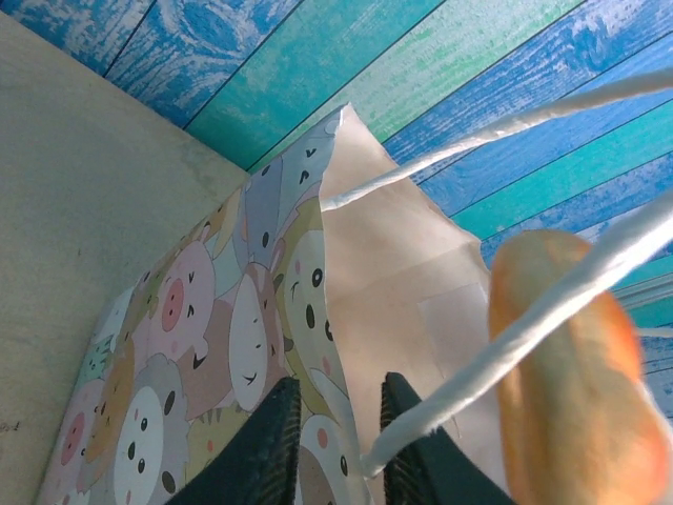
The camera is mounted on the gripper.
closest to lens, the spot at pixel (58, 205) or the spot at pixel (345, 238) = the spot at pixel (345, 238)
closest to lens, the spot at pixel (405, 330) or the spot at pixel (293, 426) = the spot at pixel (293, 426)
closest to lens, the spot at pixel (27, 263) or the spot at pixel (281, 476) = the spot at pixel (281, 476)
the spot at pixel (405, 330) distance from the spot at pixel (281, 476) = 18.6 centimeters
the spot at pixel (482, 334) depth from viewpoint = 22.6 centimeters
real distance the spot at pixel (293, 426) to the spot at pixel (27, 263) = 30.5 centimeters
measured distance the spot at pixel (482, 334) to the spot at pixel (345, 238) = 9.2 centimeters
